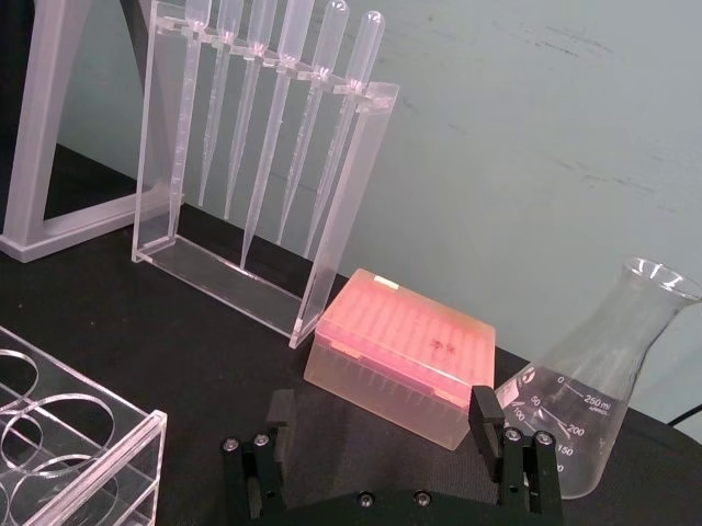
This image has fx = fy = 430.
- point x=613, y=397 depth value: 24.2 cm
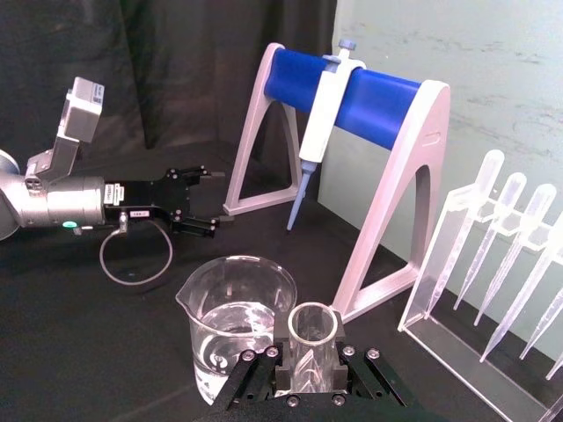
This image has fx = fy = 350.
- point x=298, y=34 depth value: 83.8 cm
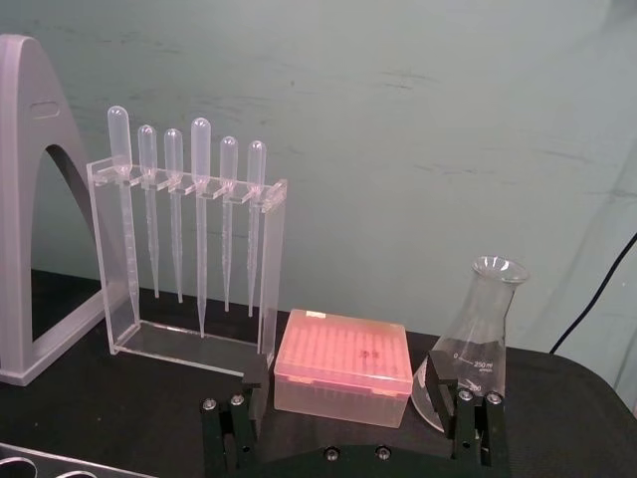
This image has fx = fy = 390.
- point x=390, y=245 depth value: 74.8 cm
